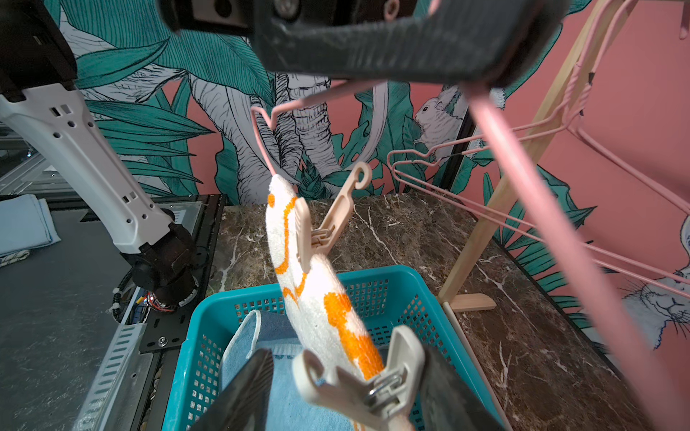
Is the end clothespin at (x=336, y=217) sitting within 0.009 m of the gripper's centerline?
[1] Yes
[2] No
Answer: 2
gripper goes 0.5 m forward, fingertips past the basket at (x=389, y=293)?
[1] Yes
[2] No
Answer: 1
The basket at (x=389, y=293) doesn't move. Which direction in the frame, up or down, does the end clothespin at (x=336, y=217) have to travel to reach it?
[1] down
[2] up
Answer: 1
Determine whether the gripper lies to the right or left of the basket at (x=389, y=293) in image coordinates.
[1] left
[2] right
Answer: 1
quick one: in the image, would the end clothespin at (x=336, y=217) go down or up to get to the pale clothespin at (x=377, y=400)?
[1] up
[2] down
Answer: 2
Relative to the camera, is the basket at (x=389, y=293) closer or farther than the end clothespin at (x=336, y=217)?
[1] farther
[2] closer
Answer: 1
Is the pale clothespin at (x=377, y=400) at a smaller or larger distance from the camera than the basket at (x=389, y=293)? Select closer or farther.
[1] farther
[2] closer
Answer: 2
Relative to the pale clothespin at (x=377, y=400), is the gripper on the right or the left in this photo?
[1] left
[2] right
Answer: 1
